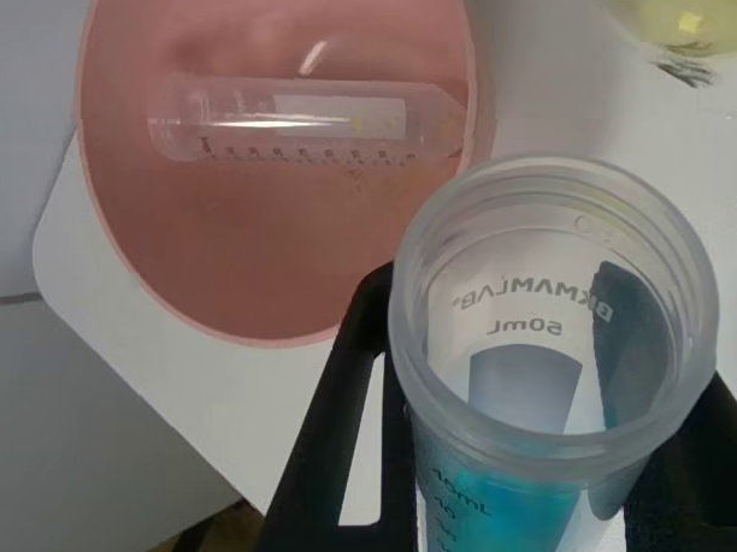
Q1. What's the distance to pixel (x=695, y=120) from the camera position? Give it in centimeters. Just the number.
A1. 25.2

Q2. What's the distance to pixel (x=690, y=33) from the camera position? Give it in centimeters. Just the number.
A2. 24.9

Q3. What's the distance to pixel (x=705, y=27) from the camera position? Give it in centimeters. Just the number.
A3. 24.7

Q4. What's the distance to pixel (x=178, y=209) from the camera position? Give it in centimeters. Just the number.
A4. 29.7

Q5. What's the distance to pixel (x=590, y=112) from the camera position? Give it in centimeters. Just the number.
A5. 26.9

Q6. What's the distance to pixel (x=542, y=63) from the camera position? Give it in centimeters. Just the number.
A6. 27.7

